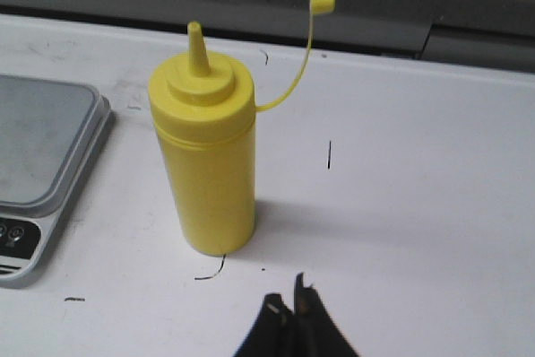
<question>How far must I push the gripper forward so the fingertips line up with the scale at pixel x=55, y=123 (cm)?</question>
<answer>Looks like 29.3cm.</answer>
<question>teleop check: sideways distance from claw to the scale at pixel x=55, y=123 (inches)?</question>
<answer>Best guess: 8.1in left.</answer>
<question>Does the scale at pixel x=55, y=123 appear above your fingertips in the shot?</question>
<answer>Yes.</answer>
